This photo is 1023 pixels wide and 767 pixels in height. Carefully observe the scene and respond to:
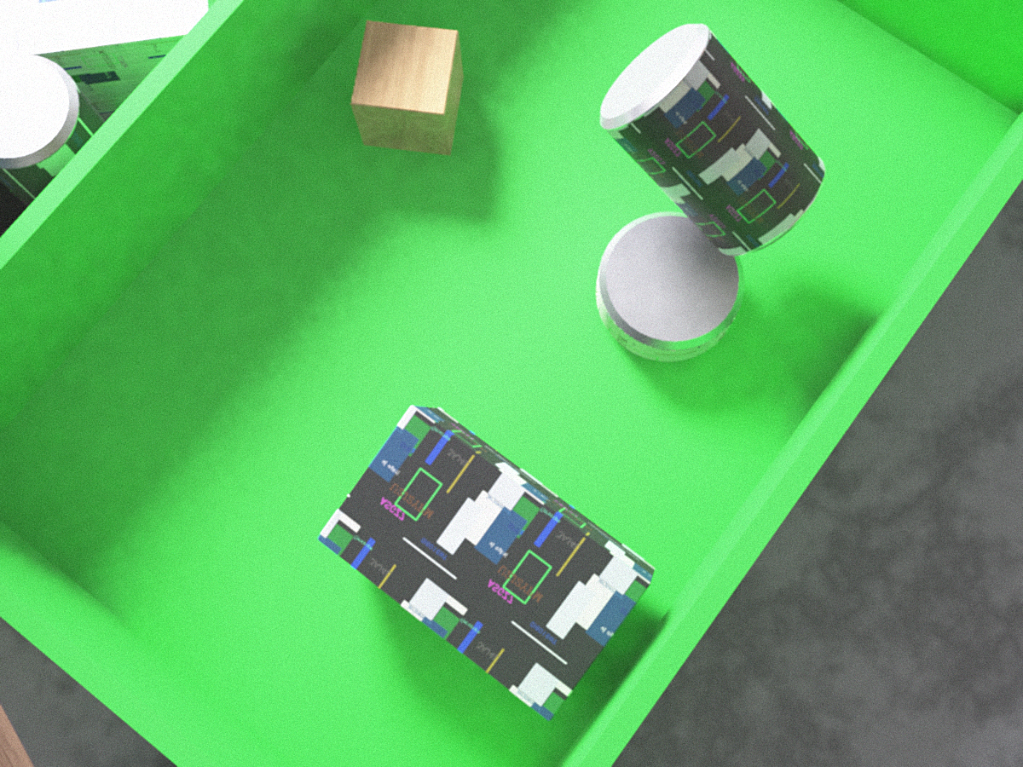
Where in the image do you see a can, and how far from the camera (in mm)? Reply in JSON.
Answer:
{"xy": [713, 141], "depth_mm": 581}

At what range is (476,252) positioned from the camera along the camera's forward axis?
701 millimetres

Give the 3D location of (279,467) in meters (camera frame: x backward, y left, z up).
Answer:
(-0.671, 0.137, -0.050)

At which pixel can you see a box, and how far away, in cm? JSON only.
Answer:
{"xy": [488, 557], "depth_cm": 58.4}

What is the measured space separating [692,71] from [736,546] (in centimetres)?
23.6

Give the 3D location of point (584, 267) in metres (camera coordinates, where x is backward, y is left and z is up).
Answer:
(-0.698, -0.045, 0.071)

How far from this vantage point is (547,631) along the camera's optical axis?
0.578 metres

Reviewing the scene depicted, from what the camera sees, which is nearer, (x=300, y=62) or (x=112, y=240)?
(x=112, y=240)

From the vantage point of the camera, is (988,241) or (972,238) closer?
(972,238)

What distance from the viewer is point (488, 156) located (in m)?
0.716

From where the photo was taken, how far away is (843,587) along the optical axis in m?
0.652

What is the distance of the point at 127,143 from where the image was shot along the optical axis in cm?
60.5

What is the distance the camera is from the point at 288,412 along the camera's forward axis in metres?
0.678

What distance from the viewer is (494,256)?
0.700 m

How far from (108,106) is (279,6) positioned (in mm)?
149

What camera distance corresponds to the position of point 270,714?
63.7cm

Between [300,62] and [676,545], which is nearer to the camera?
[676,545]

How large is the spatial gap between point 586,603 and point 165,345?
0.304m

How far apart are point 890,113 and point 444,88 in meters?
0.284
